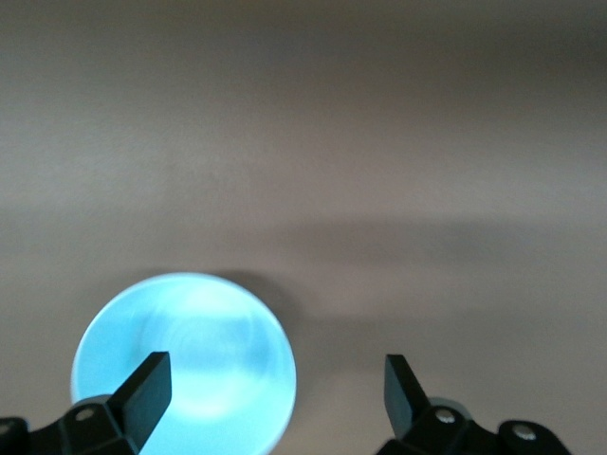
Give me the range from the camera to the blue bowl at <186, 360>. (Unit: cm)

23.0 cm

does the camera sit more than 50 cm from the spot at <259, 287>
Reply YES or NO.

NO

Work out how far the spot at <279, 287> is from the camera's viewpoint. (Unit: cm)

23.4 cm

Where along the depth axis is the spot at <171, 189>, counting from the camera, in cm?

22.6 cm

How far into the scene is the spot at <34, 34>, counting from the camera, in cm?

21.8 cm

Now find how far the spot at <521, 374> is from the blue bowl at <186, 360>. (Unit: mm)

222 mm

